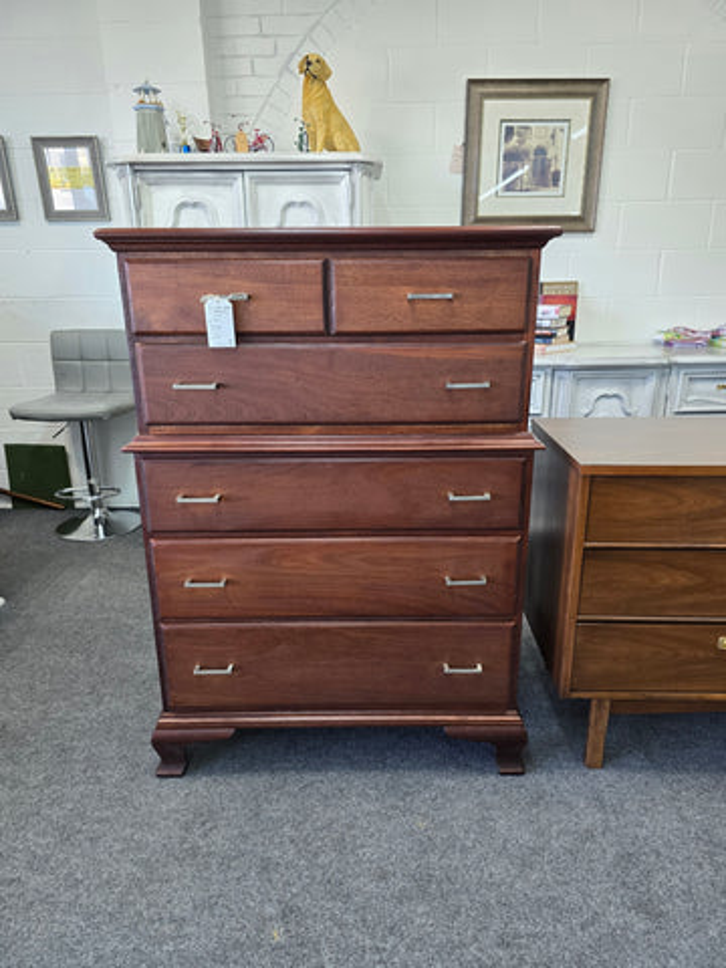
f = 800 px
[request] Sanity check: how long is the yellow ceramic dog figurine at [323, 109] really?
[reply] 33 centimetres
[request] Real size comparison: the stool seat cushion versus the wide drawer at [333, 384]. Which is bigger?
[reply] the wide drawer
[request] To pick up the framed photograph with wide frame at [533, 152], how wide is it across?
[reply] 51 centimetres
[request] Is the wide drawer at [333, 384] farther from the camera than the yellow ceramic dog figurine at [323, 109], or is it the other way around?
[reply] the yellow ceramic dog figurine
